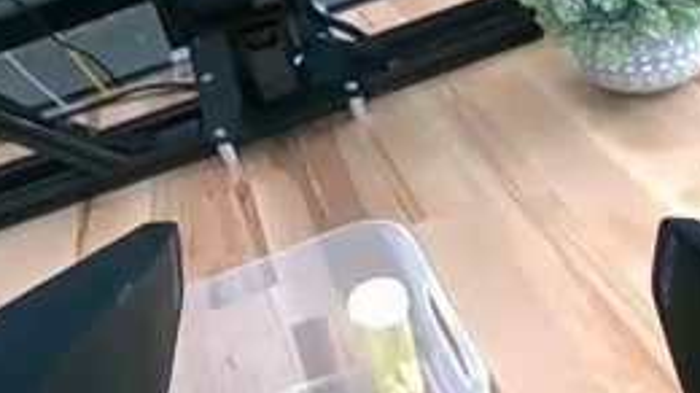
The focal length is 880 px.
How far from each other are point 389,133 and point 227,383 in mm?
237

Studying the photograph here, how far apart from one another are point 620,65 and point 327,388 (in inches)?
10.90

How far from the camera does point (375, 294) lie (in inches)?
16.14

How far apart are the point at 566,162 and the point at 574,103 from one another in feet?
0.225

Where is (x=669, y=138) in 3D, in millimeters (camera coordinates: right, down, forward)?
(199, -37, 544)

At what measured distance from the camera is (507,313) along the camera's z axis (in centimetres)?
46.3

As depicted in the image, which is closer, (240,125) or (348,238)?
(348,238)

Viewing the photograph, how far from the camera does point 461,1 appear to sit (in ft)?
2.531

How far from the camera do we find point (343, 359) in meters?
0.464

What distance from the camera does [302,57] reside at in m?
0.682

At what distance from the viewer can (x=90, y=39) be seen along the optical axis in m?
0.997

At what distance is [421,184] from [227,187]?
0.486 feet

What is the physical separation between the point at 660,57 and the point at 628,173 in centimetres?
8.3

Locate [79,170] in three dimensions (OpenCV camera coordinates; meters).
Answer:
(-0.209, -0.021, 0.673)

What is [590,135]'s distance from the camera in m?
0.567

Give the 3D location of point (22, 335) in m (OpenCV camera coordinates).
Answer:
(-0.028, 0.012, 0.076)

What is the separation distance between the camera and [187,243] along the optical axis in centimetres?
58.8

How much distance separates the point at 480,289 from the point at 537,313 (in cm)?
3.7

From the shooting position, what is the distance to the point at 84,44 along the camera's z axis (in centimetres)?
99.8
